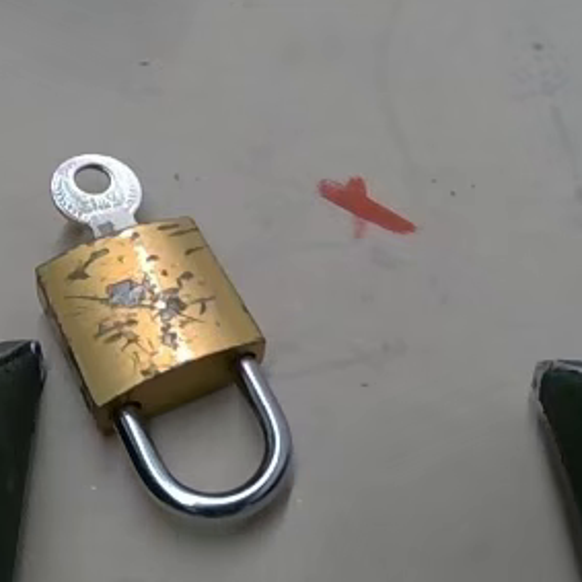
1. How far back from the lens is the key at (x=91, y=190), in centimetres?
12.5
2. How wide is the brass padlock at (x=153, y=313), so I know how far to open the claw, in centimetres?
2.4
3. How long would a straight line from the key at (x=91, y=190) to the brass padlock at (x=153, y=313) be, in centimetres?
3.1
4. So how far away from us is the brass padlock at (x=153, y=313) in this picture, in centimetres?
10.4
